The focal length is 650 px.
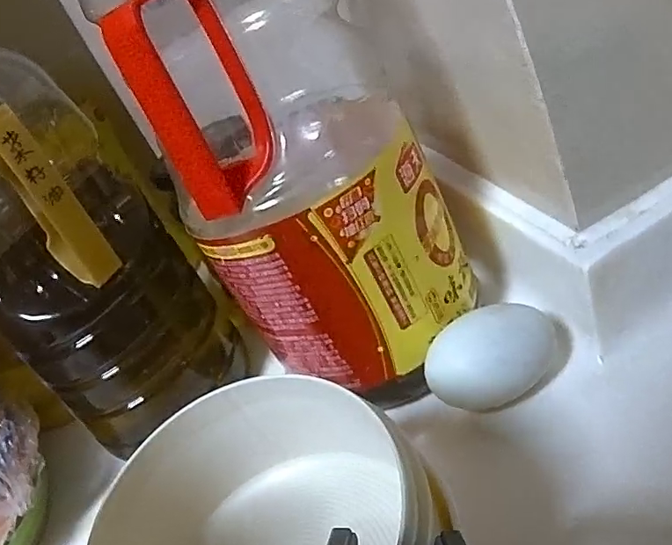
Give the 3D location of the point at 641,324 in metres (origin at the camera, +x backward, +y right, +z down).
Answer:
(-0.283, 0.142, 0.021)

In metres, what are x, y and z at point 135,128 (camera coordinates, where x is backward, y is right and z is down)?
(-0.413, -0.131, -0.097)

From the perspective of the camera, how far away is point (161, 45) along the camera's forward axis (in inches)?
9.06

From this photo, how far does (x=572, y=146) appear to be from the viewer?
9.95 inches

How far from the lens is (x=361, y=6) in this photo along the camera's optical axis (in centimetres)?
35.3

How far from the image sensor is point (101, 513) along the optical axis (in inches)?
7.04

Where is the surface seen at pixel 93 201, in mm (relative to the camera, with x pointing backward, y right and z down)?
(-314, -121, -38)

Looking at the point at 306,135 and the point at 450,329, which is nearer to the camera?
the point at 306,135

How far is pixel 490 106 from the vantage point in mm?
285

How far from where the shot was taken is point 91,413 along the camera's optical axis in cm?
35.2

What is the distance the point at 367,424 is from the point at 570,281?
14.7cm

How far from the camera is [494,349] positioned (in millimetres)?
274

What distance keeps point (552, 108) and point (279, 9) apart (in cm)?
11.4

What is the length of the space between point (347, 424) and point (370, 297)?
0.336ft

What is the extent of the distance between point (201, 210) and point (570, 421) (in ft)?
0.586

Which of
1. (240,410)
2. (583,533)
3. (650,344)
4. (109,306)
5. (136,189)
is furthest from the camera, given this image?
(136,189)

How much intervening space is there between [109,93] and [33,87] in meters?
0.114

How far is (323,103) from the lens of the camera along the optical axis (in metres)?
0.261

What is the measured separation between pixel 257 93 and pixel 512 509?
194mm

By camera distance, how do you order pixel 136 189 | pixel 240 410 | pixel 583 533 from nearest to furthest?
pixel 240 410 → pixel 583 533 → pixel 136 189

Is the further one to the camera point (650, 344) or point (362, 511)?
point (650, 344)

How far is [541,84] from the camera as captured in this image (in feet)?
0.778

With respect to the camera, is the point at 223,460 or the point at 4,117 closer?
the point at 223,460
